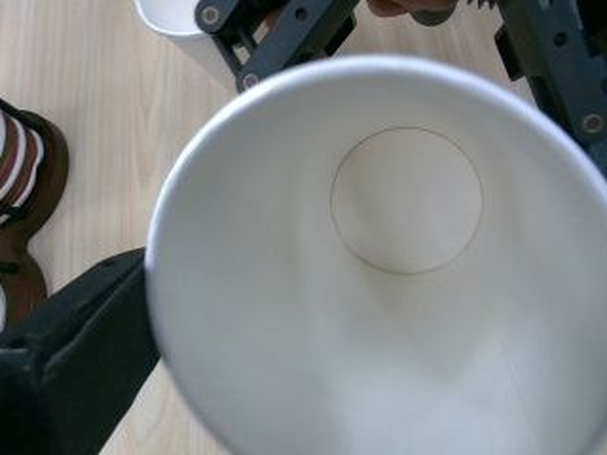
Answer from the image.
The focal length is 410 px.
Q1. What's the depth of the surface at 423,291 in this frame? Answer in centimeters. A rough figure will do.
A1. 11 cm.

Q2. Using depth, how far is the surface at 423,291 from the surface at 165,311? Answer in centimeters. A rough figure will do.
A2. 7 cm.

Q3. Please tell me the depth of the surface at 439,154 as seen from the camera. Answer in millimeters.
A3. 109 mm.

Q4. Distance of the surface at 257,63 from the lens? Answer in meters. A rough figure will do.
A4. 0.12 m.

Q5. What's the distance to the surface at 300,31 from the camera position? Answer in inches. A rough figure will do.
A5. 5 in.

